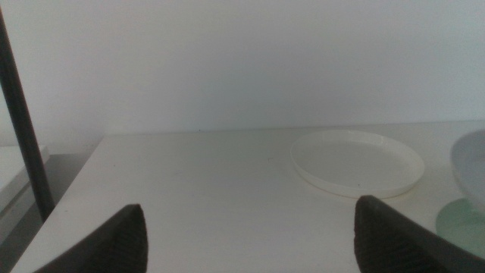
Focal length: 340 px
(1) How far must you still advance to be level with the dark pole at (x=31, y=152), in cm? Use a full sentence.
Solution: Along the tool axis, the dark pole at (x=31, y=152) sits beyond the tool tip by 28.5 cm.
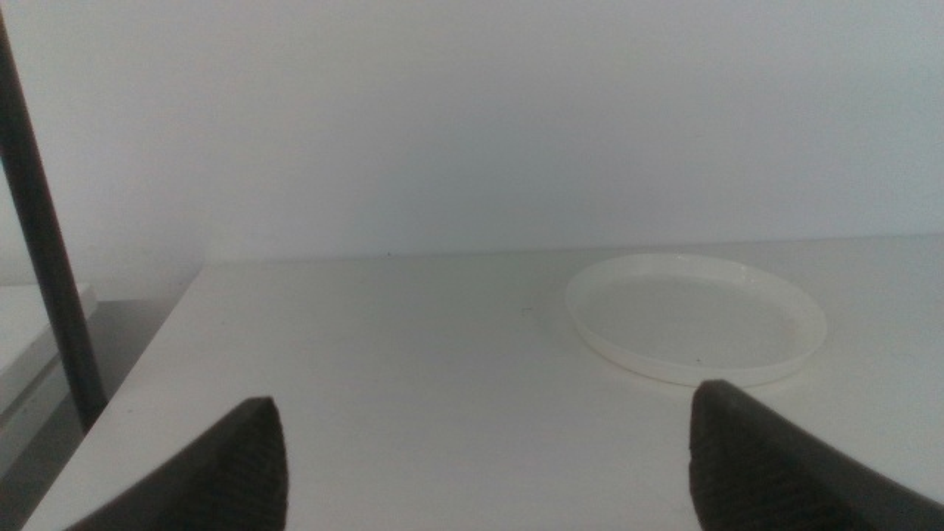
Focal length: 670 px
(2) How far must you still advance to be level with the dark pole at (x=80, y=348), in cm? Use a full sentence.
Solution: Along the tool axis, the dark pole at (x=80, y=348) sits beyond the tool tip by 28.6 cm.
